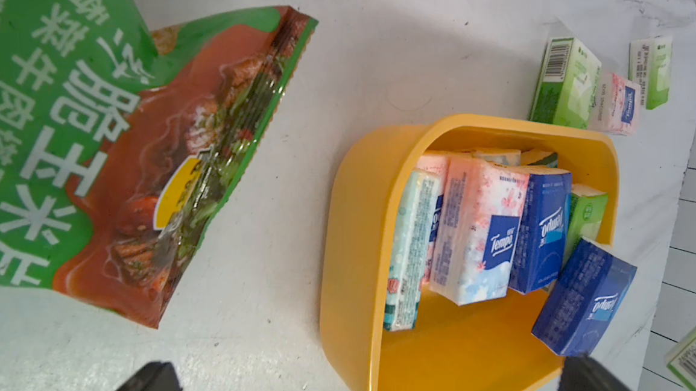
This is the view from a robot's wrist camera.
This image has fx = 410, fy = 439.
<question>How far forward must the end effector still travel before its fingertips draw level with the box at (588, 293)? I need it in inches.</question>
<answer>~5.4 inches</answer>
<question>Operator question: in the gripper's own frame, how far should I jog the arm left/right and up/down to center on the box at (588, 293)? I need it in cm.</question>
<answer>right 15.2 centimeters, then down 11.4 centimeters</answer>
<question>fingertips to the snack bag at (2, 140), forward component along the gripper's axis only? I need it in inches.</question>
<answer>~1.2 inches</answer>
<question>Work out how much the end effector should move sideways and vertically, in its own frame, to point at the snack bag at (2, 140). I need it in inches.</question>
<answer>left 3.6 inches, then up 1.7 inches</answer>
